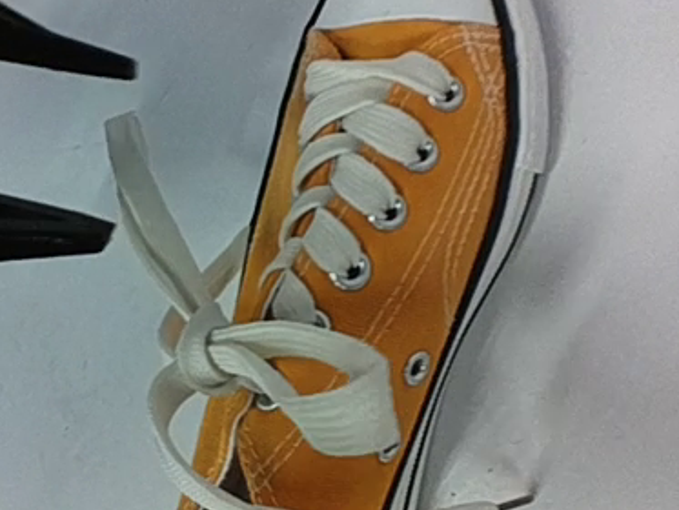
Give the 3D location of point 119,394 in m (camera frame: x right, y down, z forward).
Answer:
(-0.094, 0.061, 0.256)

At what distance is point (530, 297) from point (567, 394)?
0.03 meters

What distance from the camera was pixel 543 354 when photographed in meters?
0.17

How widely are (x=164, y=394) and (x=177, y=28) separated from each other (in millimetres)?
204

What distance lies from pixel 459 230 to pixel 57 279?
0.729 feet

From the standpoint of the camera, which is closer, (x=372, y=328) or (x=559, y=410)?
(x=372, y=328)

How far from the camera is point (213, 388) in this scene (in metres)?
0.14

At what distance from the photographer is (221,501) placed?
131 millimetres

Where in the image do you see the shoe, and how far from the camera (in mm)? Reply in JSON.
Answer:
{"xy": [412, 244], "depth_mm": 150}

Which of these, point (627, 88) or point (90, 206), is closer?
point (627, 88)

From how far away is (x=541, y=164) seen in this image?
172 millimetres

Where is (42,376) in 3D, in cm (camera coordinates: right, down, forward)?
(-14.8, 6.2, 28.7)

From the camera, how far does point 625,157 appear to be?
0.17 meters

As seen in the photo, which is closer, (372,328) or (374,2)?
(372,328)

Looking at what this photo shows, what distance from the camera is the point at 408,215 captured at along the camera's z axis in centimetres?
15.1

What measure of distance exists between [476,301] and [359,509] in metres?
0.06

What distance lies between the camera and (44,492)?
27.2 centimetres

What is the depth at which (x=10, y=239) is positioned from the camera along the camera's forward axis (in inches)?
6.15
